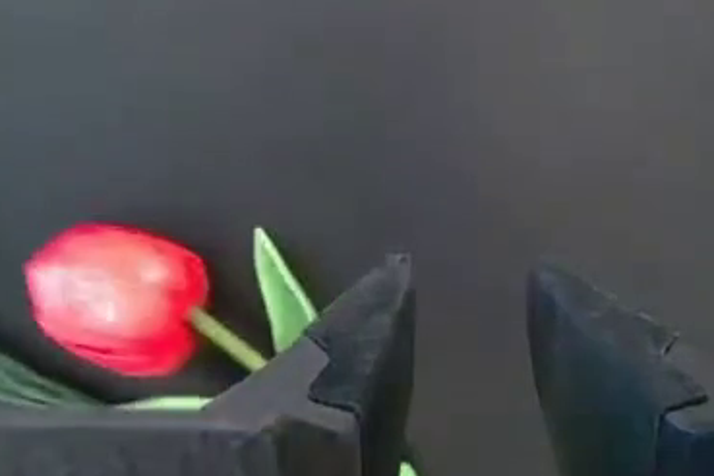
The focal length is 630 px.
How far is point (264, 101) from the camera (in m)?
0.190
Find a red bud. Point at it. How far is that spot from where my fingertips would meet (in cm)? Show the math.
Where the fingertips would meet: pixel (478, 289), depth ≈ 11.0 cm
Red bud: pixel (115, 297), depth ≈ 15.5 cm
Forward = object depth - fingertip depth = 15.5 - 11.0 = 4.5 cm
Right of the fingertips ≈ -8.6 cm
Down from the fingertips ≈ 1.0 cm
Total distance = √(forward² + right² + down²) = √(4.5² + (-8.6)² + 1.0²) = 9.8 cm
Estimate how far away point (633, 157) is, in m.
0.200
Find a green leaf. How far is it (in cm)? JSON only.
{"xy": [287, 291], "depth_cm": 18.2}
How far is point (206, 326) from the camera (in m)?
0.169
